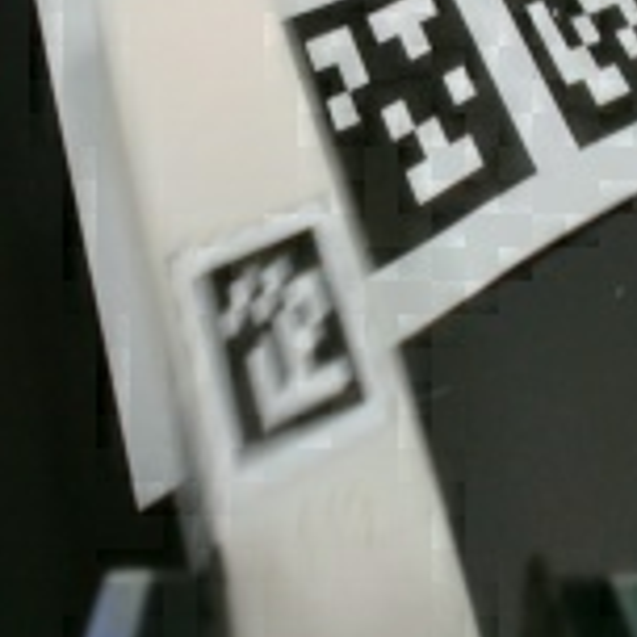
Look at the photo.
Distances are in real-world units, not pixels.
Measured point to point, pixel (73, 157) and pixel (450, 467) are 87 millimetres apart.
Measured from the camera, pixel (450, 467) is 129 millimetres away.
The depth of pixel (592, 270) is 151 millimetres.
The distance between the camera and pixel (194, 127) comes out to 110 millimetres.
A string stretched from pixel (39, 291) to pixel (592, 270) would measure 119 millimetres.
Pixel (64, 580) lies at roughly 112 millimetres from the camera.
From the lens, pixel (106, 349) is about 128 millimetres away.
